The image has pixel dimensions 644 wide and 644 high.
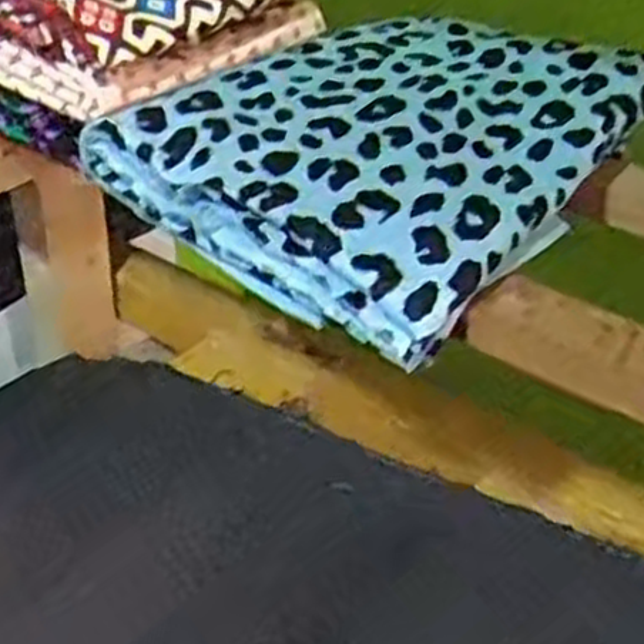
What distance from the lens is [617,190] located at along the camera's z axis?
1.855ft

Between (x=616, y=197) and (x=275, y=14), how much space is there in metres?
0.23

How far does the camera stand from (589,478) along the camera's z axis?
2.199ft

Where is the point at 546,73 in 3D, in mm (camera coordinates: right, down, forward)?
(126, -140, 600)

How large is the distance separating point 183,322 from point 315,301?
0.38m

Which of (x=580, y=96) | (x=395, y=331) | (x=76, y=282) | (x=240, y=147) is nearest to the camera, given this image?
(x=395, y=331)

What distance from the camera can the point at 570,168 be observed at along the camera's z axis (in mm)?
526

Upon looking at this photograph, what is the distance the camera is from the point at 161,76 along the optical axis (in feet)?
1.84

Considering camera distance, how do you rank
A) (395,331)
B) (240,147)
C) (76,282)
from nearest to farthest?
(395,331) → (240,147) → (76,282)

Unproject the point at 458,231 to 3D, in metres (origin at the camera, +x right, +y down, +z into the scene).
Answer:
(0.061, -0.040, 0.477)

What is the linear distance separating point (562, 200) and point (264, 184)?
0.478 ft

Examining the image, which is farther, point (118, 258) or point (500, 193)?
point (118, 258)

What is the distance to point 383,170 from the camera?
503mm

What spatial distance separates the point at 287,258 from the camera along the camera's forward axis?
465 mm

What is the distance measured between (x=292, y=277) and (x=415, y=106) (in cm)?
15.0

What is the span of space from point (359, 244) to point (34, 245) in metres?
0.39

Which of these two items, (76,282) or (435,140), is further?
(76,282)

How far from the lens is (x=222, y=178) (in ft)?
1.56

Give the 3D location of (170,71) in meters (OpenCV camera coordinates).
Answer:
(-0.081, -0.134, 0.566)

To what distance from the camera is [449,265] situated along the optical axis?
460mm

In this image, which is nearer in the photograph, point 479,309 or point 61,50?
point 479,309

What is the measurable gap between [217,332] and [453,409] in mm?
202

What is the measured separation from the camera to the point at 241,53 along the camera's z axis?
596 mm
